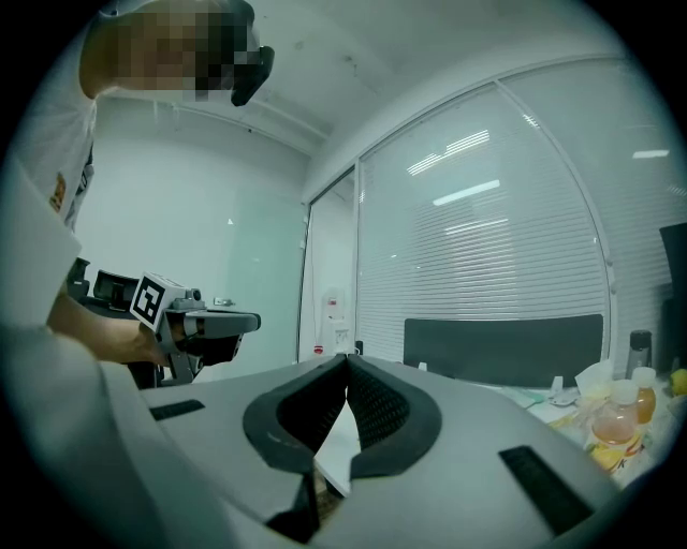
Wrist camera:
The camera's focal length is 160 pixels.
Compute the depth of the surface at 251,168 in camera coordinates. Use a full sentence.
The range from the camera to the surface at 251,168 is 1674 mm.
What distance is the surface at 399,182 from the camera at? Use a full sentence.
The camera is separated from the surface at 399,182 by 941 mm.
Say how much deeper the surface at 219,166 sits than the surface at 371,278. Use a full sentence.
From the camera, the surface at 219,166 is more distant than the surface at 371,278 by 422 mm.
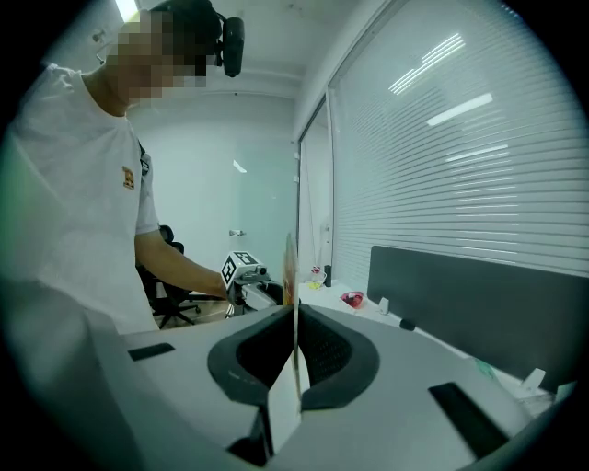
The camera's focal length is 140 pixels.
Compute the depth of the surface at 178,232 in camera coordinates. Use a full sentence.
The range from the camera to the surface at 178,232 is 1591 mm.
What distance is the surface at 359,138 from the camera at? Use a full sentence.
The camera is separated from the surface at 359,138 by 639 mm.
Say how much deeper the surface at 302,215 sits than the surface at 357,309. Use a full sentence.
From the camera, the surface at 302,215 is more distant than the surface at 357,309 by 1442 mm.
